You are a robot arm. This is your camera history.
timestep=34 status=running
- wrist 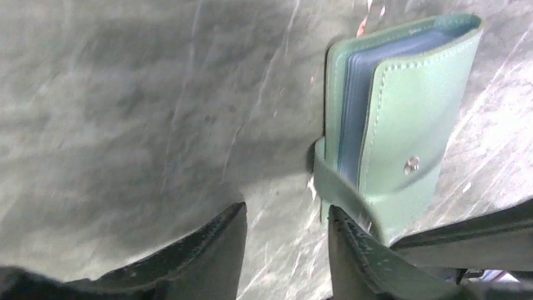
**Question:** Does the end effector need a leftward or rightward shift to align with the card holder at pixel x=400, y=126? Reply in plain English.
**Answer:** With respect to the fingers, the card holder at pixel x=400, y=126 is located on the right.

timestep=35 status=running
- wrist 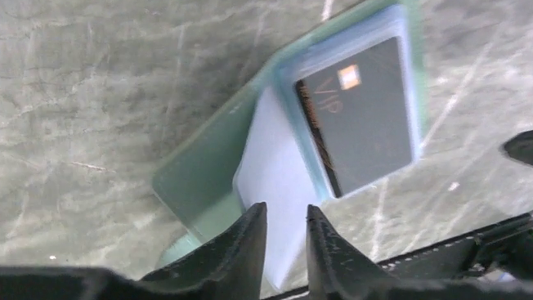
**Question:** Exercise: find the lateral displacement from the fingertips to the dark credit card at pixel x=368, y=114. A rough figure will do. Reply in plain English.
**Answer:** The lateral offset of the dark credit card at pixel x=368, y=114 from the gripper fingertips is 41 millimeters right.

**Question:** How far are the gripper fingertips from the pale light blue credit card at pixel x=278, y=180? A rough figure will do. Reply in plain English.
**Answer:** The gap between the jaw tips and the pale light blue credit card at pixel x=278, y=180 is about 31 millimeters.

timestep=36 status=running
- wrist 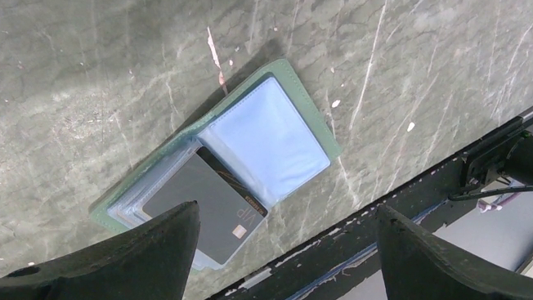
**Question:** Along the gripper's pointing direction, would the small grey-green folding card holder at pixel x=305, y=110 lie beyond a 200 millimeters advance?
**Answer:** no

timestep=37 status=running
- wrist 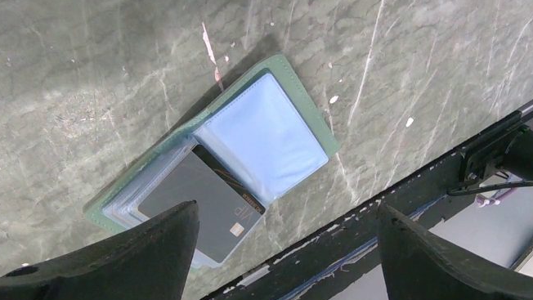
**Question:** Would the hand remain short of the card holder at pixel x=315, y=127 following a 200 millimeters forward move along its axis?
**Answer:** no

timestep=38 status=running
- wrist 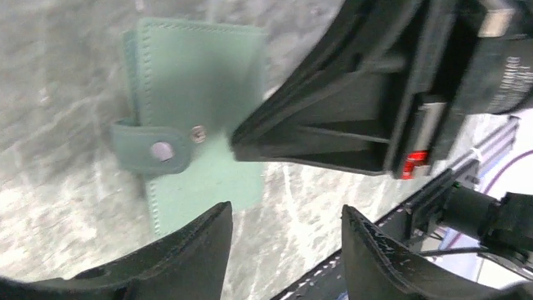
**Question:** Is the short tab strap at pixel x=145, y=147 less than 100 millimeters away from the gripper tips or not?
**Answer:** yes

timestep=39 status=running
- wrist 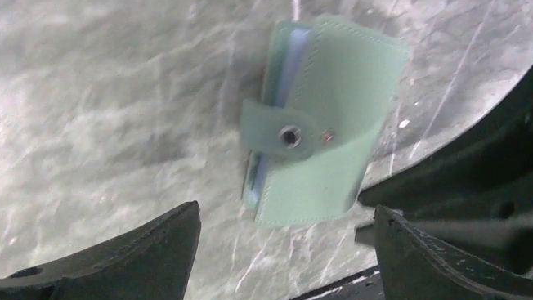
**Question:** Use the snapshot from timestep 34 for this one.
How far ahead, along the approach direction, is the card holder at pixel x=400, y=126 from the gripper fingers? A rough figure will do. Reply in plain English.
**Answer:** Projected onto the approach axis, the distance from the fingertips to the card holder at pixel x=400, y=126 comes to 19 millimeters.

